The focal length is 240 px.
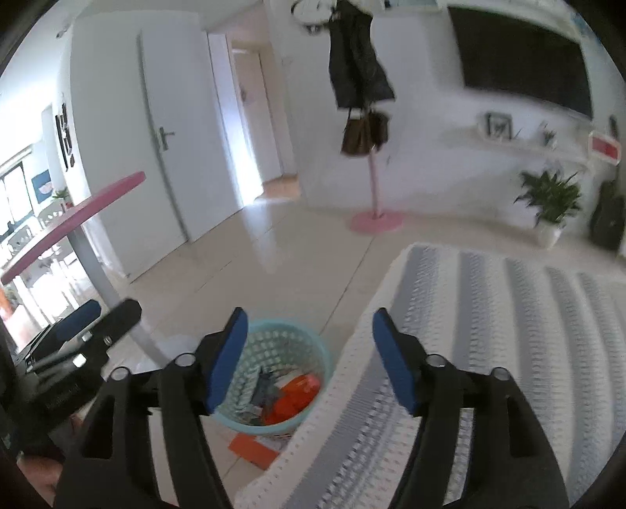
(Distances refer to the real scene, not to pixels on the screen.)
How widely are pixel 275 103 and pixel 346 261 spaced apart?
279.8cm

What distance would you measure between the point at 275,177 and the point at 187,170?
173.1 centimetres

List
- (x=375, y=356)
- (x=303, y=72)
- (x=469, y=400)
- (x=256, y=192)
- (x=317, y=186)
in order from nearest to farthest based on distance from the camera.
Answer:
(x=469, y=400) → (x=375, y=356) → (x=303, y=72) → (x=317, y=186) → (x=256, y=192)

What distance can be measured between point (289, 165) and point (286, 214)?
162.7 centimetres

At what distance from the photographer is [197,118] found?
172.0 centimetres

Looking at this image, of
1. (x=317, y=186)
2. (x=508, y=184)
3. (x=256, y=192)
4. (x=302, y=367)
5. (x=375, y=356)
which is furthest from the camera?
(x=256, y=192)

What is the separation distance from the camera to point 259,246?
63.51 inches

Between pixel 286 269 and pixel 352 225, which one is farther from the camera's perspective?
pixel 352 225

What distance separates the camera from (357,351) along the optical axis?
0.355m

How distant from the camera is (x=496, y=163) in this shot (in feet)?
3.829

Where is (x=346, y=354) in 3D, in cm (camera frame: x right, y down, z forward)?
(5.4, 15.9, 36.1)

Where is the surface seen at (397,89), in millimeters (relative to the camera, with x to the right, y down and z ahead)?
(558, -1088, 1244)

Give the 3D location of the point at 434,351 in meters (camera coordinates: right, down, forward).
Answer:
(0.187, 0.149, 0.316)

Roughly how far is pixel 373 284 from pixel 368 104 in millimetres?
1012

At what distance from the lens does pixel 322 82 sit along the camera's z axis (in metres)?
1.421

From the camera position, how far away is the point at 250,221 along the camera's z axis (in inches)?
81.56

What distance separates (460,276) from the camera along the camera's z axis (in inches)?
17.42

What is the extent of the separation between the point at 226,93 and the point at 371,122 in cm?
173.8

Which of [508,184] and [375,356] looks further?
[508,184]

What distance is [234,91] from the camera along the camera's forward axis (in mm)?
2107

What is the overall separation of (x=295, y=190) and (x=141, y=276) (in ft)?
6.087

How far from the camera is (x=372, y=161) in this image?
1.392m

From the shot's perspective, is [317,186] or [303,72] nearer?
[303,72]
